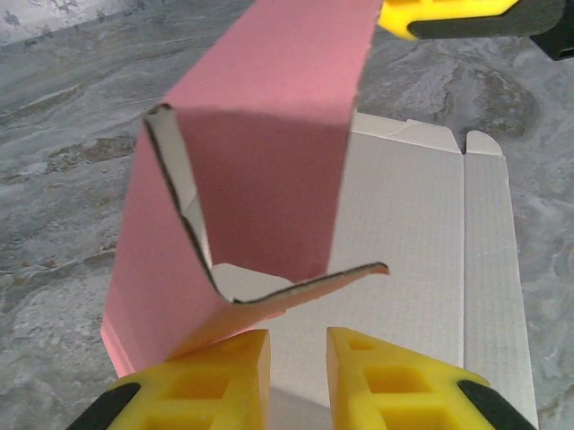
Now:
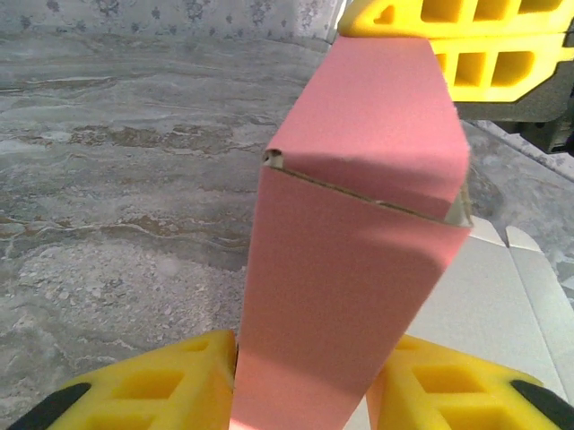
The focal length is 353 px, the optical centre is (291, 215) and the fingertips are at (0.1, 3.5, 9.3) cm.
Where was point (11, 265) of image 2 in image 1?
[5, 320]
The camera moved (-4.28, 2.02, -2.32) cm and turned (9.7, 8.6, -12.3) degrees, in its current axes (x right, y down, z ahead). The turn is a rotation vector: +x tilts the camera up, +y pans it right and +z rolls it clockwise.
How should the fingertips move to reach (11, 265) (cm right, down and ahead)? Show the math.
Match in image 1: (5, 320)
Lens distortion: small
Without the rotation = (5, 320) rotated by (-9.7, -8.6, 12.3) degrees = (-145, 326)
Parallax in x = -145 - 11 = -156 px
Pixels from centre = -145 - 291 = -436 px
Depth = (focal length * move right - pixels from centre * move ahead) / parallax = (353 * (-4.28) - (-436) * (-2.32)) / (-156) = (-1510.84 - 1011.52) / (-156) = -2522.36 / (-156) = 16.2 cm
Right of the camera ≈ -13.0 cm
Down from the camera ≈ 2.3 cm
From the fingertips = (right, down, depth) - fingertips = (-13.0, 2.3, 16.2) - (0.1, 3.5, 9.3) = (-13.1, -1.2, 6.9) cm
Would the fingertips close on that exact spot? no
